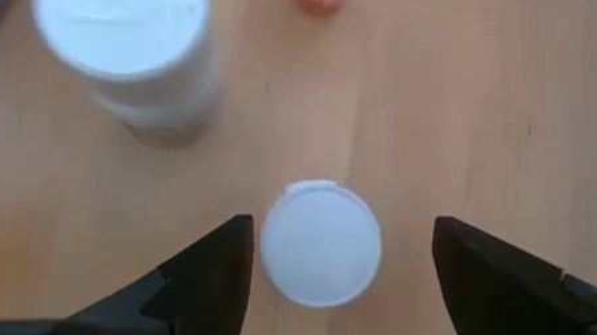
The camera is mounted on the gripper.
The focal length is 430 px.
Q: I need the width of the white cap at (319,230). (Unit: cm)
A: 2.3cm or so.
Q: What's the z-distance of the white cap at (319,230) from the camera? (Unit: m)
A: About 0.082m.
